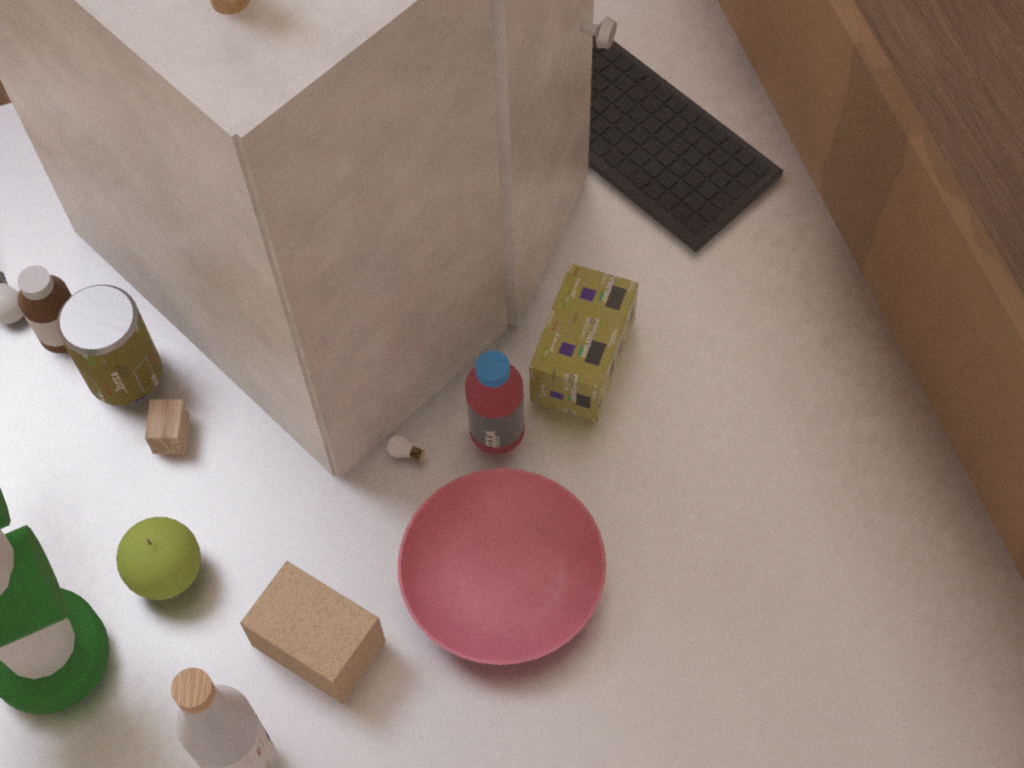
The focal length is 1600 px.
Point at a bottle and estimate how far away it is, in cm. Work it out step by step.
Position in the image: (495, 403)
Endpoints: (466, 403), (523, 400)
Size in the image = √((523 - 466)² + (403 - 400)²) = 57 px
True size ≈ 5.1 cm
Distance from the camera = focal length × true size / size in the image = 1600 × 5.1 / 57 = 143.2 cm
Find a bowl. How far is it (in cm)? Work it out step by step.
Position in the image: (501, 566)
Endpoints: (430, 637), (573, 494)
Size in the image = √((573 - 430)² + (637 - 494)²) = 202 px
True size ≈ 18.2 cm
Distance from the camera = focal length × true size / size in the image = 1600 × 18.2 / 202 = 144.2 cm
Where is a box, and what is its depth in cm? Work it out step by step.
Position in the image: (583, 342)
Endpoints: (558, 409), (607, 274)
Size in the image = √((607 - 558)² + (409 - 274)²) = 144 px
True size ≈ 13.5 cm
Distance from the camera = focal length × true size / size in the image = 1600 × 13.5 / 144 = 150.0 cm
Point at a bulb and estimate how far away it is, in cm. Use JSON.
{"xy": [404, 448], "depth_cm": 148.9}
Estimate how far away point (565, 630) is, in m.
1.40
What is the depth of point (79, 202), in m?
1.51
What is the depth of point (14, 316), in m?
1.56
